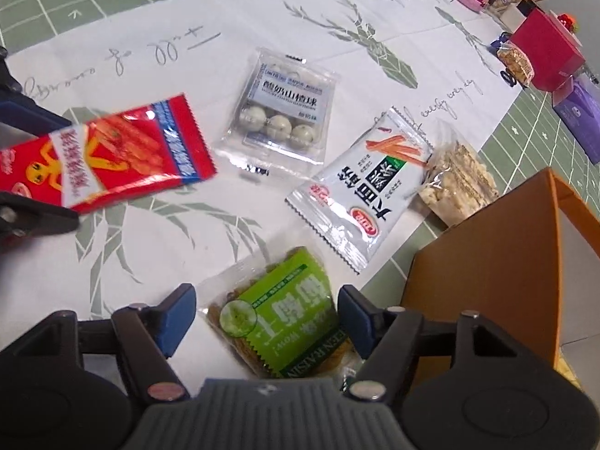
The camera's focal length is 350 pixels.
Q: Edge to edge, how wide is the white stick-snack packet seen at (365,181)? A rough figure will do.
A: about 6 centimeters
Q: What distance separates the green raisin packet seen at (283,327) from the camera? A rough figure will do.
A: about 15 centimeters
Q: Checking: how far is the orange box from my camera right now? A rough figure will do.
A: about 13 centimeters
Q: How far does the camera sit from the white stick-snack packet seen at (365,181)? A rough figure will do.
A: about 22 centimeters
